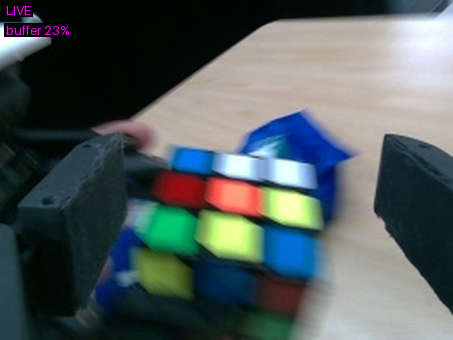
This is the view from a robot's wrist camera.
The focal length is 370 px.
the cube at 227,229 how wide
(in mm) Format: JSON {"answer_mm": 19}
